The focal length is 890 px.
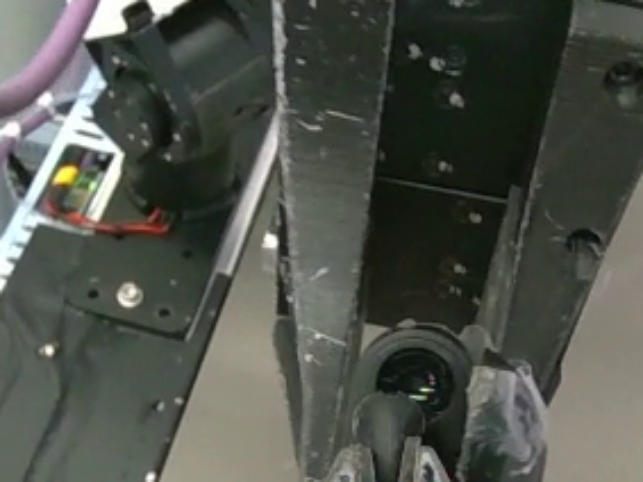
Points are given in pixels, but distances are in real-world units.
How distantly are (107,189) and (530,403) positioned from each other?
17.10 inches

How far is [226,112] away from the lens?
1.443ft

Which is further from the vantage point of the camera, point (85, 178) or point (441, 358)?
point (85, 178)

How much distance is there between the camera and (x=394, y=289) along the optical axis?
0.22m

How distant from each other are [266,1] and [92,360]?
0.837 ft

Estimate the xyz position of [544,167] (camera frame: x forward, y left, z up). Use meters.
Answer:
(0.165, -0.041, 0.014)

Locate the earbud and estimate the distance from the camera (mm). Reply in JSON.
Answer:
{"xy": [412, 367], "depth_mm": 164}

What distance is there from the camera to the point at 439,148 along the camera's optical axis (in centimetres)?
19.0

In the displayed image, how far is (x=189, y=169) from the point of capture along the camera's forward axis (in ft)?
1.63

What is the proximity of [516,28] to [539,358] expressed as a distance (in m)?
0.06

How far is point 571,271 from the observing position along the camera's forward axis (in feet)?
0.55

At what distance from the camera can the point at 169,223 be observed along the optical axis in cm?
53.2

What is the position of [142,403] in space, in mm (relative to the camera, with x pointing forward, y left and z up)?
(480, 95, -87)

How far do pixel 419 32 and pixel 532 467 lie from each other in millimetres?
84

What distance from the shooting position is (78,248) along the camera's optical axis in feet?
1.73

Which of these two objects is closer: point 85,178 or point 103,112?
point 103,112

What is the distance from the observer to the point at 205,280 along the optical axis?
1.702 feet

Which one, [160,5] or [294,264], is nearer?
[294,264]
